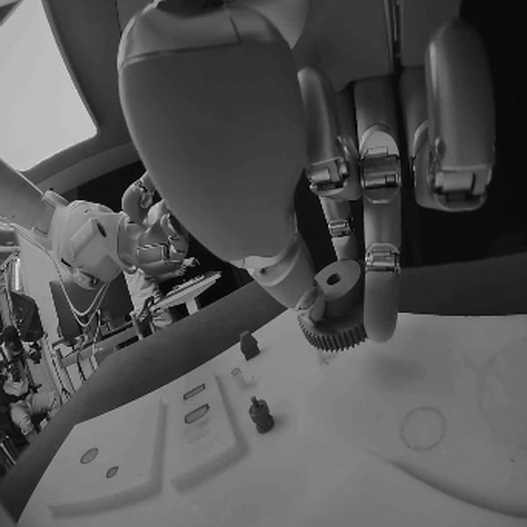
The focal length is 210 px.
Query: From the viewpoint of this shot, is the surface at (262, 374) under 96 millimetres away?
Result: No
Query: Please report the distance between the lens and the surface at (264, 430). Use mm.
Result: Estimated at 132 millimetres.
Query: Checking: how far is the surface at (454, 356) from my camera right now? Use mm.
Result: 95 millimetres or so.
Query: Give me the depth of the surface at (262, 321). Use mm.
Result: It's about 348 millimetres away.
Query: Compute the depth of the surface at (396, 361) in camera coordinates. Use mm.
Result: It's 126 millimetres away.
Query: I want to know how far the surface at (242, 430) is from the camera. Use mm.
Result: Roughly 141 millimetres from the viewpoint.
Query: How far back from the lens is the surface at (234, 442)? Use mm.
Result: I'd estimate 126 millimetres.
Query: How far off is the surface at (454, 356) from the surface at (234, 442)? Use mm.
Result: It's about 150 millimetres.
